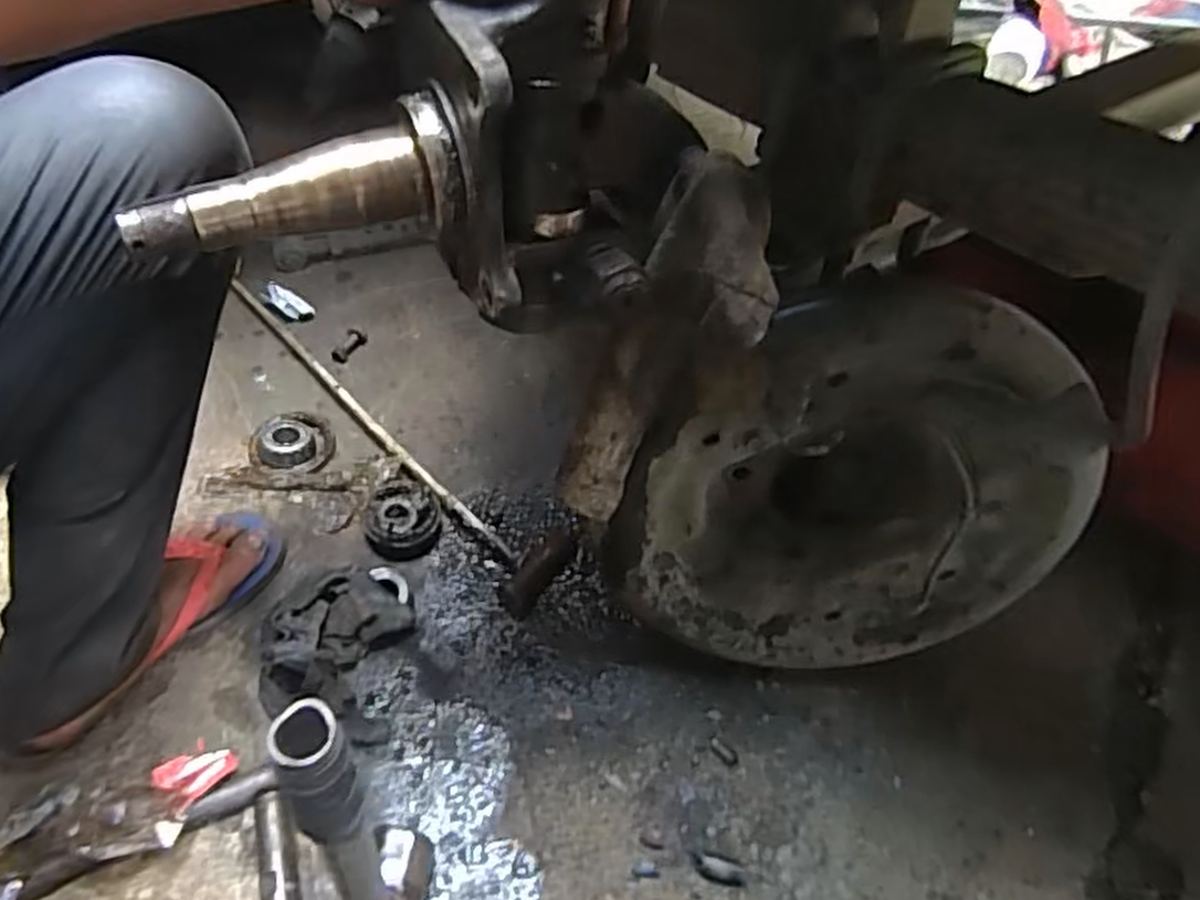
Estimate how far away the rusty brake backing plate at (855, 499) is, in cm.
58.3
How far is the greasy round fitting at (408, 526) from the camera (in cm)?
78.8
